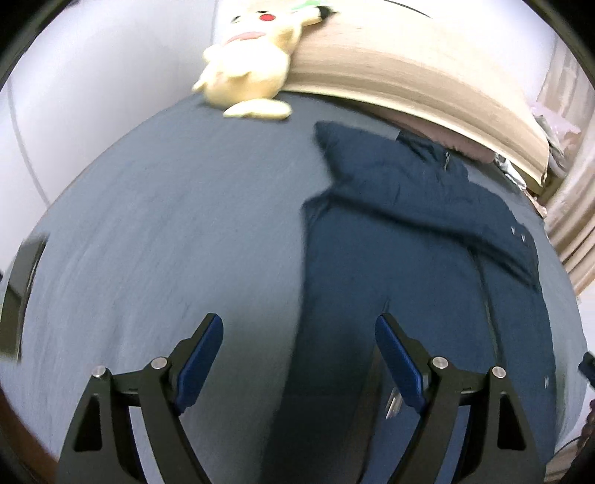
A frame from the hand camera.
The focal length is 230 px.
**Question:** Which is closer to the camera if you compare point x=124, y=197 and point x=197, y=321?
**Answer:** Point x=197, y=321.

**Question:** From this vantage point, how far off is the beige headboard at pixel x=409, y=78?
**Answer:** Around 41.7 cm.

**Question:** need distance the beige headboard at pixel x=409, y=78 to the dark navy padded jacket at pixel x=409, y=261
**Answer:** Around 55.0 cm.

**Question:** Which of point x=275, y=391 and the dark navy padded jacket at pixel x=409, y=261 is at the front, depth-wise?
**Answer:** Point x=275, y=391.

